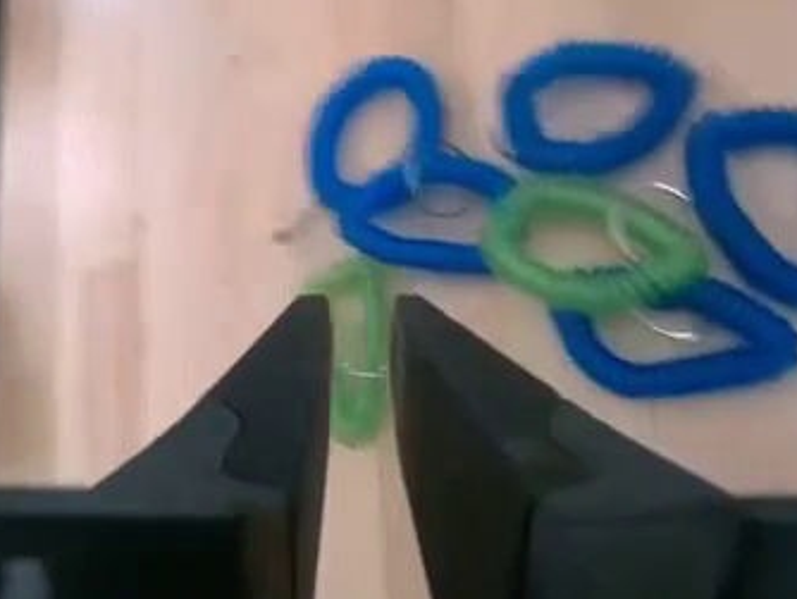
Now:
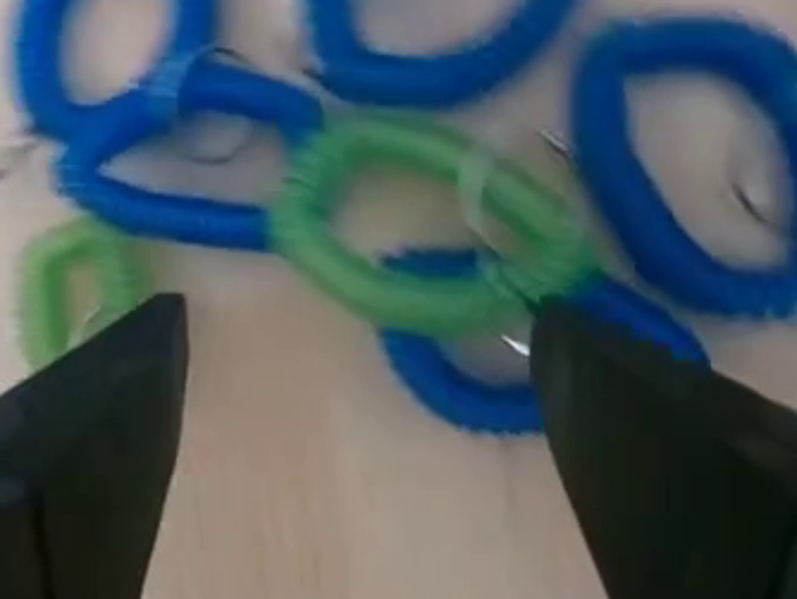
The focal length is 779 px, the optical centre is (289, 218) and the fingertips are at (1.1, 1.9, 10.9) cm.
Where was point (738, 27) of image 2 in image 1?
[796, 112]
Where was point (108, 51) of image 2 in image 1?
[370, 151]
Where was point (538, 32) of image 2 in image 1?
[664, 124]
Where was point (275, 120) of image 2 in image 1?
[483, 189]
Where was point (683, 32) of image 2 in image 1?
[759, 118]
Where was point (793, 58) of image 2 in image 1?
out of view
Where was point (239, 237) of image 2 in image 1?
[461, 263]
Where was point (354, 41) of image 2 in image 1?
[537, 134]
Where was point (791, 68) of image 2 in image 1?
out of view
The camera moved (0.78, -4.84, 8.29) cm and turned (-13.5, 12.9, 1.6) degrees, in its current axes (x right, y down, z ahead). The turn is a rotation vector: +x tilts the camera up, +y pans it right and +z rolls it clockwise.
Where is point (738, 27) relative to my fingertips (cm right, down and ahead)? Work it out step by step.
Match in image 1: (796, 112)
Lens distortion: small
With the camera's turn undone = (796, 112) rotated by (13.5, -12.9, -1.6) degrees = (591, -73)
Parallax in x = 591 - 738 = -147 px
Pixels from centre = 591 - 289 = 302 px
Depth = (focal length * move right - pixels from centre * move ahead) / parallax = (779 * 0.78 - 302 * 8.29) / (-147) = (607.62 - 2503.58) / (-147) = -1895.96 / (-147) = 12.9 cm
Right of the camera = (x - centre x) * depth / focal length = (738 - 289) * 12.9 / 779 = 7.4 cm
Down from the camera = (y - centre y) * depth / focal length = (27 - 218) * 12.9 / 779 = -3.2 cm
From the fingertips = (right, down, depth) - fingertips = (7.4, -3.2, 12.9) - (1.1, 1.9, 10.9) = (6.3, -5.1, 2.0) cm
If I closed now, would that point be between the fingertips? no
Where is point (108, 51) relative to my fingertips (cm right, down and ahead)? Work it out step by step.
Match in image 1: (370, 151)
Lens distortion: small
With the camera's turn undone = (370, 151) rotated by (13.5, -12.9, -1.6) degrees = (188, -42)
Parallax in y = -42 - 51 = -93 px
Pixels from centre = -42 - 218 = -260 px
Depth = (focal length * move down - pixels from centre * move ahead) / parallax = (779 * (-4.84) - (-260) * 8.29) / (-93) = (-3770.36 - (-2155.4)) / (-93) = -1614.96 / (-93) = 17.4 cm
Right of the camera = (x - centre x) * depth / focal length = (108 - 289) * 17.4 / 779 = -4.0 cm
Down from the camera = (y - centre y) * depth / focal length = (51 - 218) * 17.4 / 779 = -3.7 cm
From the fingertips = (right, down, depth) - fingertips = (-4.0, -3.7, 17.4) - (1.1, 1.9, 10.9) = (-5.1, -5.6, 6.5) cm
If I closed now, would that point be between the fingertips? no
